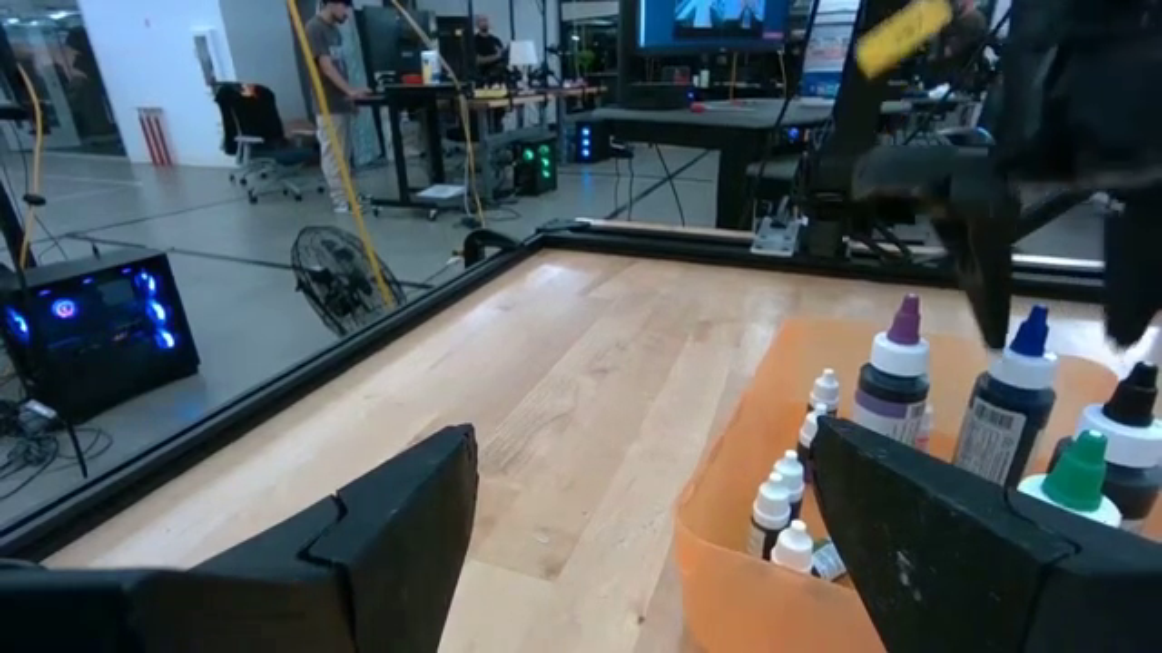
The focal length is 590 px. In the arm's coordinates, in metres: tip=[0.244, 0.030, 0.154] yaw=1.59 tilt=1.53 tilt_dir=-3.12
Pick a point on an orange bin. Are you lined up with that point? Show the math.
Orange bin: at (759, 608)
Spot straight below the gripper: below the image
Offset right in the image ≈ 0.058 m
Offset up in the image ≈ 0.075 m
Image right, in the arm's axes = (cos(yaw), sin(yaw)) = (cos(1.59), sin(1.59)) = (-0.019, 1.000)
Image up, in the arm's axes = (-sin(yaw), cos(yaw)) = (-1.000, -0.019)
Move = offset right * image right + offset up * image up = 0.058 * (-0.019, 1.000) + 0.075 * (-1.000, -0.019) = (-0.076, 0.057) m
New position = tip + move = (0.244, 0.030) + (-0.076, 0.057) = (0.168, 0.087) m
Length of the move = sqrt((-0.076)^2 + 0.057^2) = 0.095 m
Lined up (within 0.02 m)? 0.095 >= 0.02, so no
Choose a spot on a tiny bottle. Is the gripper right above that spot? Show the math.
Tiny bottle: at (772, 501)
Spot straight below the gripper: below the image
Offset right in the image ≈ 0.081 m
Offset up in the image ≈ 0.137 m
Image right, in the arm's axes = (cos(yaw), sin(yaw)) = (cos(1.59), sin(1.59)) = (-0.019, 1.000)
Image up, in the arm's axes = (-sin(yaw), cos(yaw)) = (-1.000, -0.019)
Move = offset right * image right + offset up * image up = 0.081 * (-0.019, 1.000) + 0.137 * (-1.000, -0.019) = (-0.139, 0.078) m
New position = tip + move = (0.244, 0.030) + (-0.139, 0.078) = (0.105, 0.108) m
Length of the move = sqrt((-0.139)^2 + 0.078^2) = 0.159 m
Lined up (within 0.02 m)? 0.159 >= 0.02, so no
